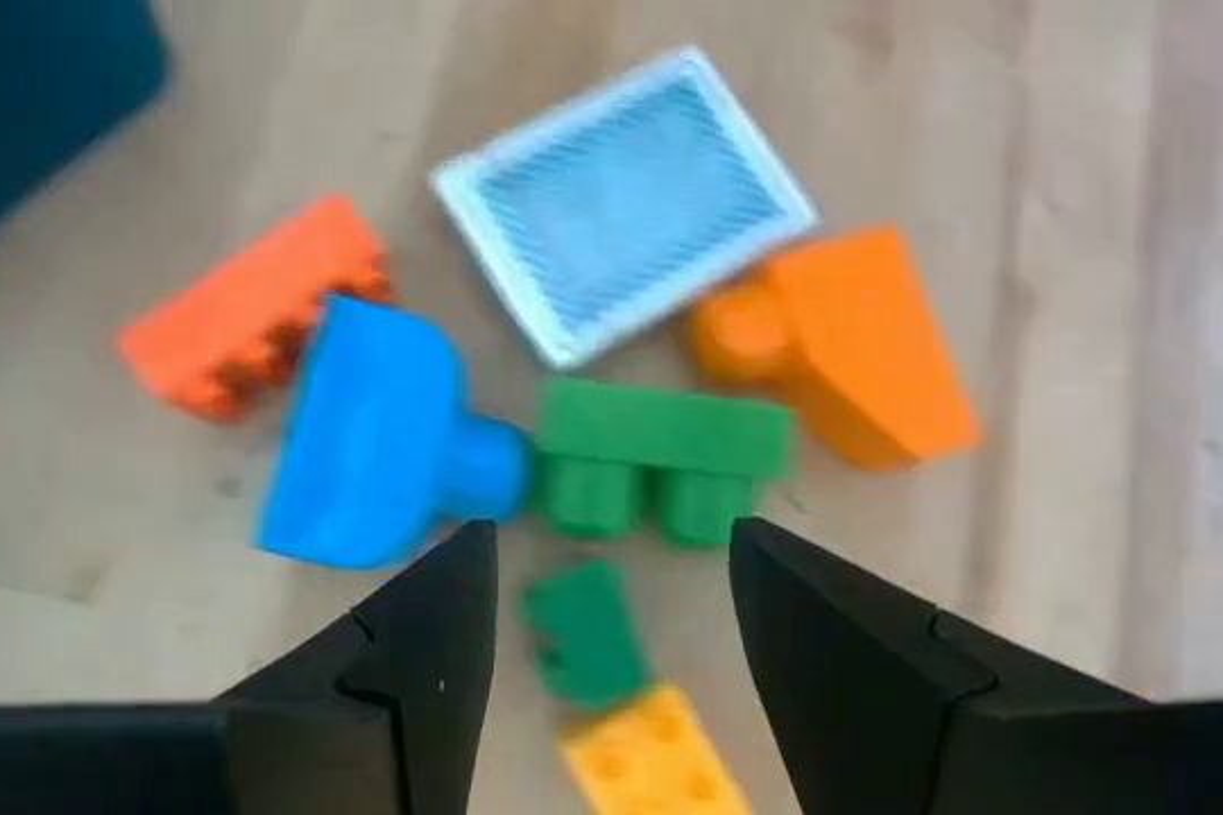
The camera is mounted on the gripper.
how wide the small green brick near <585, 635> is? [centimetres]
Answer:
2.5cm
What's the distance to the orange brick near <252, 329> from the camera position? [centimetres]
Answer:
17.5cm
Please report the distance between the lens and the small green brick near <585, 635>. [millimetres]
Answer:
168mm
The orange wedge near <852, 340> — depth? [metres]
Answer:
0.189m
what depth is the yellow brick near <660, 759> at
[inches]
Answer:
6.8in
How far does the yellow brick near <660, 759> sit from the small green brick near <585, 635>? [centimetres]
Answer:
3.6cm
